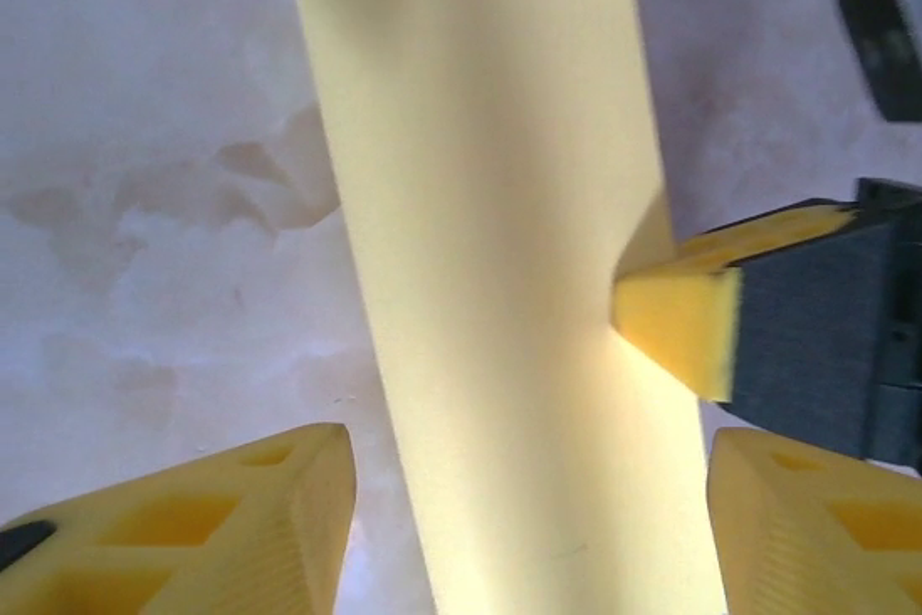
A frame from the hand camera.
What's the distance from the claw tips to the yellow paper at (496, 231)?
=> 7.8 centimetres, roughly.
